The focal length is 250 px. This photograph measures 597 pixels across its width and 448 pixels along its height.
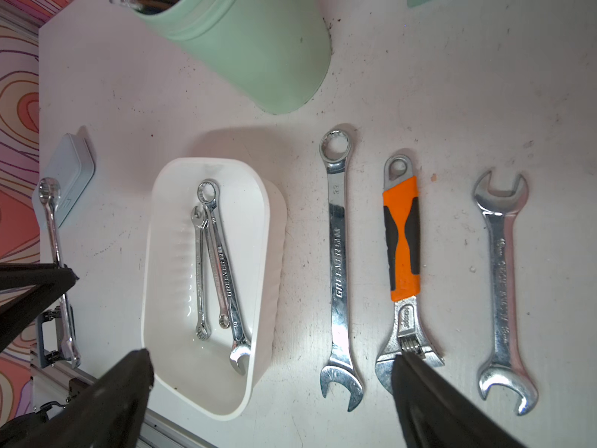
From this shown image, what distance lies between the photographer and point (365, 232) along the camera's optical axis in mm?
256

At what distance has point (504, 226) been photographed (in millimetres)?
212

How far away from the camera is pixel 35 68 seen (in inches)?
21.68

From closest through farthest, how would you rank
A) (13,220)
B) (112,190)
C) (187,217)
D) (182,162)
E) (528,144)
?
1. (528,144)
2. (182,162)
3. (187,217)
4. (112,190)
5. (13,220)

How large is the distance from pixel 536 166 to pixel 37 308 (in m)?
0.424

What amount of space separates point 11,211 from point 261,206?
651 millimetres

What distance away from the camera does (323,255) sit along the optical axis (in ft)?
0.897

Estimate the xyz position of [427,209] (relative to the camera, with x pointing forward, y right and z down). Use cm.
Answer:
(23.5, 11.4, -1.2)

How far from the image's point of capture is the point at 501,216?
8.39 inches

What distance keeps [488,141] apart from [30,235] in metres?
0.869

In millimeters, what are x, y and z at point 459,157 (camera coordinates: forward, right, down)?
(226, 136, -53)

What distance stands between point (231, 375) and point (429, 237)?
0.263m

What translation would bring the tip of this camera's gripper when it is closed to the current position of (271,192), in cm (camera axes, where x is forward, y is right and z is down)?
(15.7, -2.2, -8.0)

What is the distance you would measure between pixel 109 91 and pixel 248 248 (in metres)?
0.398

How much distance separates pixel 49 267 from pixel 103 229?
0.834ft

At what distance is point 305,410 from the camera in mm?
280

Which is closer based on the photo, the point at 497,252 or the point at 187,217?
the point at 497,252

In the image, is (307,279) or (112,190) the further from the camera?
(112,190)

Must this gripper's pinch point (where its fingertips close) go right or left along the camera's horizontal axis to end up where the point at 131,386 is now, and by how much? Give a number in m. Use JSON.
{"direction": "left", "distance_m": 0.048}

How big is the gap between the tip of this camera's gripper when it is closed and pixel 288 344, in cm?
20.9

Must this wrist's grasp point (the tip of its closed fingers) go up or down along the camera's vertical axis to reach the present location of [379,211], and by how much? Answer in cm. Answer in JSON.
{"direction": "up", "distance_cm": 6.2}

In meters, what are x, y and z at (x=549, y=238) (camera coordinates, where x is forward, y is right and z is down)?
(0.204, 0.187, 0.010)

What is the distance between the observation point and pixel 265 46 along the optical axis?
0.189 metres

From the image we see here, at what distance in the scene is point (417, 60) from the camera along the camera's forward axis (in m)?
0.238

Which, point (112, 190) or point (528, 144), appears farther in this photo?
point (112, 190)

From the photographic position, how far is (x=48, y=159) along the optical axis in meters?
0.517

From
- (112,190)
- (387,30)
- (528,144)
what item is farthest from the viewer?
(112,190)
